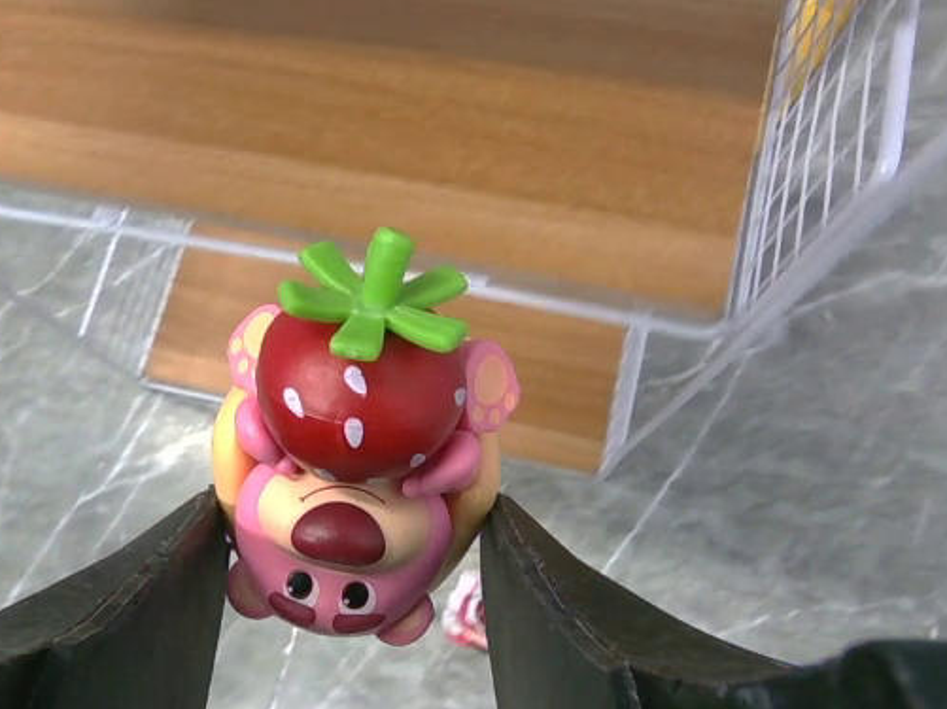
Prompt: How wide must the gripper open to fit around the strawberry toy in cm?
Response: 3.3 centimetres.

